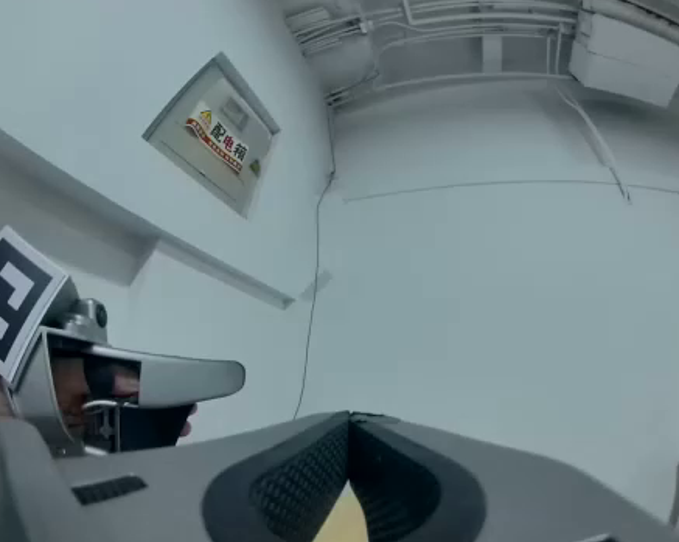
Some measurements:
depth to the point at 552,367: 65.9 centimetres
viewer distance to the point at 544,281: 79.2 centimetres
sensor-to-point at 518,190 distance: 98.7 centimetres
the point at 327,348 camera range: 105.9 centimetres
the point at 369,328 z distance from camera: 102.1 centimetres
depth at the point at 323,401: 96.0 centimetres
